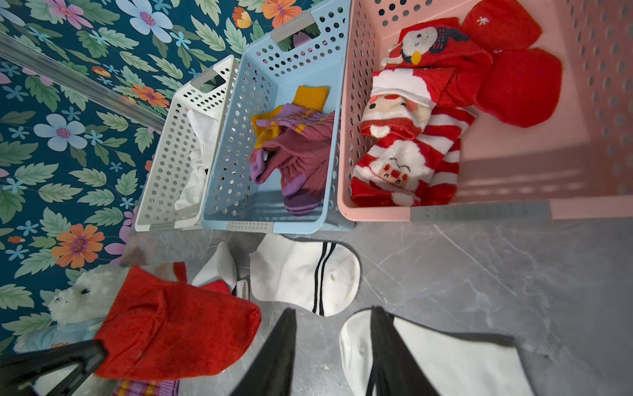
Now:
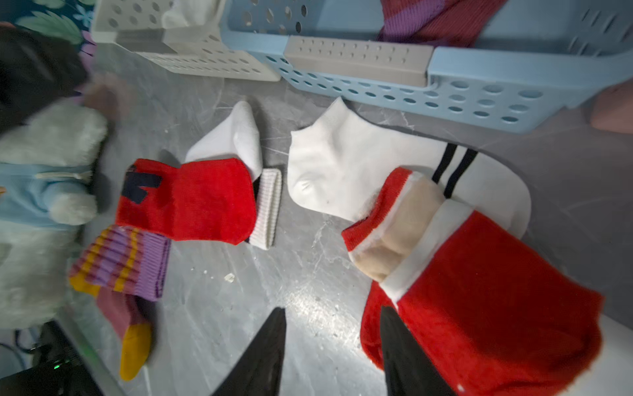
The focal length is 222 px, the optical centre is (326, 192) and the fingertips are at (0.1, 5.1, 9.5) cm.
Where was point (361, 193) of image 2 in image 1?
[288, 283]
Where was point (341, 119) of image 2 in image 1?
[272, 241]
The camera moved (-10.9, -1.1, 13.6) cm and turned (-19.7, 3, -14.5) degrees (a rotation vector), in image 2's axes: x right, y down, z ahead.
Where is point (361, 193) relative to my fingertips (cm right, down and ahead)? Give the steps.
In image 1: (288, 283)
Lens distortion: small
Corrected for the turn = (288, 283) rotated by (19.7, -3, 14.5) degrees = (268, 190)
Shift in x = 268 − 361 = -93 px
Pixels from centre = 268 − 326 = -58 px
Depth = (focal length × move right − pixels from centre × move ahead) / shift = (222 × (-10.9) − (-58) × 13.6) / (-93) = (-2419.8 − (-788.8)) / (-93) = -1631 / (-93) = 17.5 cm
Right of the camera = (x − centre x) × depth / focal length = (361 − 326) × 17.5 / 222 = 2.8 cm
Down from the camera = (y − centre y) × depth / focal length = (193 − 192) × 17.5 / 222 = 0.1 cm
Offset = (right, down, depth) − fingertips = (2.8, 0.1, 17.5) − (0.1, 5.1, 9.5) = (2.7, -5.0, 8.0) cm
Between the fingers? no
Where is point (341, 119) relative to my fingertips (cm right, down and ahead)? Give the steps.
In image 1: (272, 241)
Lens distortion: small
Corrected for the turn = (272, 241) rotated by (19.7, -3, 14.5) degrees = (259, 148)
Shift in x = 259 − 341 = -82 px
Pixels from centre = 259 − 326 = -67 px
Depth = (focal length × move right − pixels from centre × move ahead) / shift = (222 × (-10.9) − (-67) × 13.6) / (-82) = (-2419.8 − (-911.2)) / (-82) = -1508.6 / (-82) = 18.4 cm
Right of the camera ≈ 1.3 cm
Down from the camera ≈ -5.6 cm
Offset = (right, down, depth) − fingertips = (1.3, -5.6, 18.4) − (0.1, 5.1, 9.5) = (1.2, -10.7, 8.9) cm
Between the fingers? no
